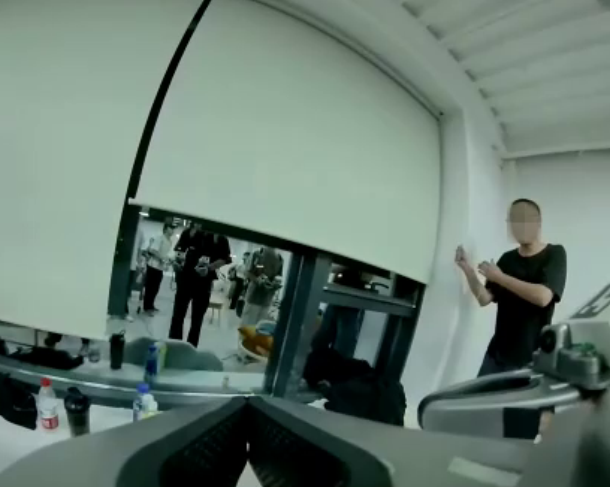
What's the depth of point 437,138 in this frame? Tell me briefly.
The depth is 1.630 m.
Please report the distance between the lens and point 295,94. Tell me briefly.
About 0.983 m from the camera.
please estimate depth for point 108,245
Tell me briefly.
The camera is 0.575 m from point 108,245.
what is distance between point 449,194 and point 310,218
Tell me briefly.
Roughly 1.191 m.
